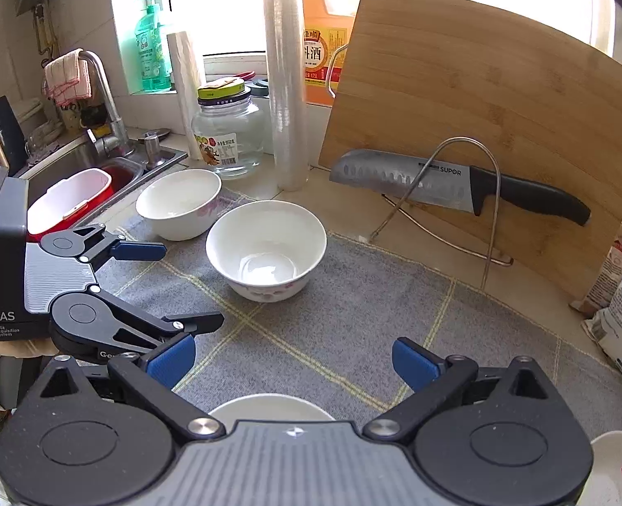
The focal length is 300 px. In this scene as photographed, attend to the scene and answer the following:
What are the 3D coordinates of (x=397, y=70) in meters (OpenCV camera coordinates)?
(0.098, -0.202, 0.284)

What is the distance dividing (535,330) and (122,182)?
69.5cm

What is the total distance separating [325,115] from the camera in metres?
0.42

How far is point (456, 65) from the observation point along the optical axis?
9.67 inches

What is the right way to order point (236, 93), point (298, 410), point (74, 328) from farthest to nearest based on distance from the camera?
point (236, 93) → point (298, 410) → point (74, 328)

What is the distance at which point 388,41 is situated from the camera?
27.8 centimetres

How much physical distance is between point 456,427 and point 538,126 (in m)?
0.30

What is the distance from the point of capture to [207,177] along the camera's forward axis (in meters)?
0.38

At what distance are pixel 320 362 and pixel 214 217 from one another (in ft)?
0.72

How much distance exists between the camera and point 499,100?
0.23 m

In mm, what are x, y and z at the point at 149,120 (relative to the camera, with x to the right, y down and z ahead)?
(-426, -361, 681)

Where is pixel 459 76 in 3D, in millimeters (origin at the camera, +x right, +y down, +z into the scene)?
(154, -181, 247)

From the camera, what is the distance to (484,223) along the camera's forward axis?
0.27m

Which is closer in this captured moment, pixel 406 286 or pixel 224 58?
pixel 406 286

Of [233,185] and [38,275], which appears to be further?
[233,185]

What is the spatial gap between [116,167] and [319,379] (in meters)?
0.62

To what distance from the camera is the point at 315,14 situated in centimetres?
32.9

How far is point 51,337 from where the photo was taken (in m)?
0.13

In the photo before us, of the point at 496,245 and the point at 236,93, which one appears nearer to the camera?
the point at 496,245

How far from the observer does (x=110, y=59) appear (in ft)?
1.97

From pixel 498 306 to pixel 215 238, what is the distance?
0.999 ft

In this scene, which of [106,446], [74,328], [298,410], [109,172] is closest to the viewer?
[106,446]

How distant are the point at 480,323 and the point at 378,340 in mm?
111
